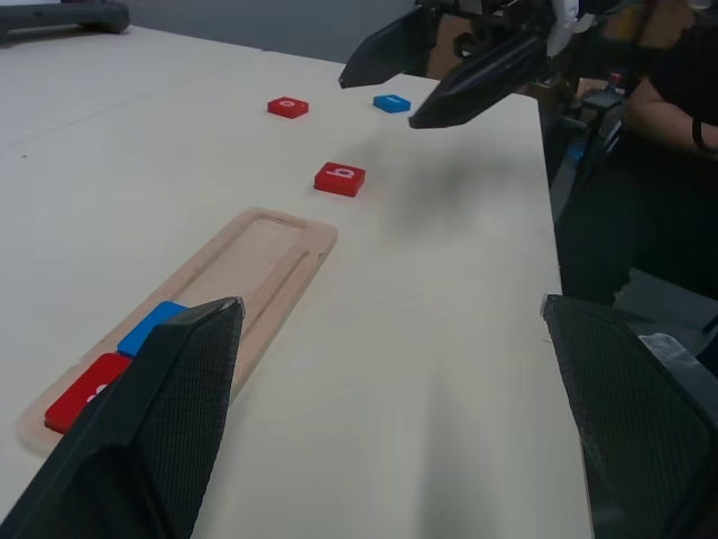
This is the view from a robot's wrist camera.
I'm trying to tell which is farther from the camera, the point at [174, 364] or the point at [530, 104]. the point at [530, 104]
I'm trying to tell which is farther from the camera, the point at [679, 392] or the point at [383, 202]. the point at [383, 202]
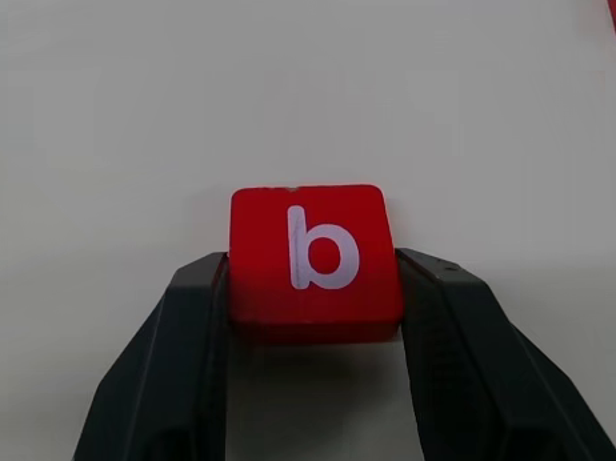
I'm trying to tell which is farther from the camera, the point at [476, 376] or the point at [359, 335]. the point at [359, 335]
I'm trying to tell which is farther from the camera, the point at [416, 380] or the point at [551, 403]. the point at [416, 380]
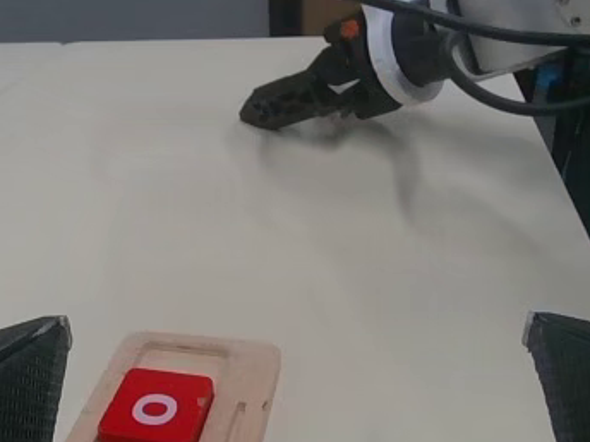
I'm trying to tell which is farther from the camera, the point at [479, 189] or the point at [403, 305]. the point at [479, 189]
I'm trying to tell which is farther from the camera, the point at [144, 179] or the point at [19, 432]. the point at [144, 179]
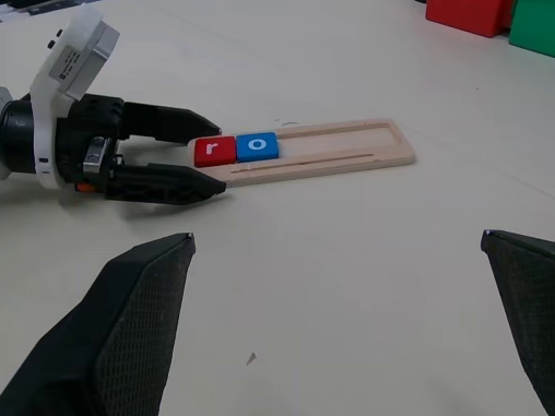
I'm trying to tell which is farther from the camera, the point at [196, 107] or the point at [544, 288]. the point at [196, 107]
